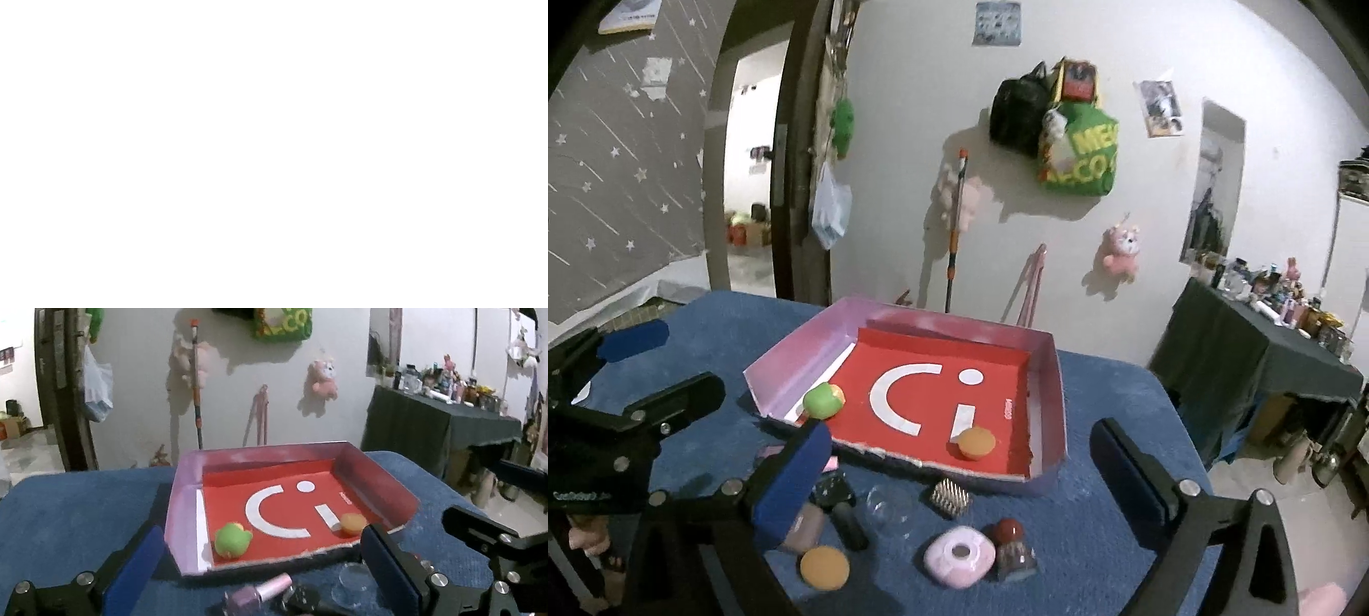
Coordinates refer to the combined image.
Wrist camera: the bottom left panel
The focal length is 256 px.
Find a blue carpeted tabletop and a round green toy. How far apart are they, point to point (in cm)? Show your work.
Blue carpeted tabletop: at (55, 521), depth ≈ 31.7 cm
Round green toy: at (231, 541), depth ≈ 28.4 cm
Offset across the image ≈ 31.3 cm
Depth offset = 31.7 - 28.4 = 3.3 cm
Straight-line distance = sqrt(offset across the image^2 + depth offset^2) = sqrt(31.3^2 + 3.3^2) = 31.5 cm
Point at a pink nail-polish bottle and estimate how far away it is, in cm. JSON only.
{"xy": [256, 596], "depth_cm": 21.7}
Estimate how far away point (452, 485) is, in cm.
171.7
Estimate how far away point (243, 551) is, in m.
0.29
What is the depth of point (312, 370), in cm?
146.3
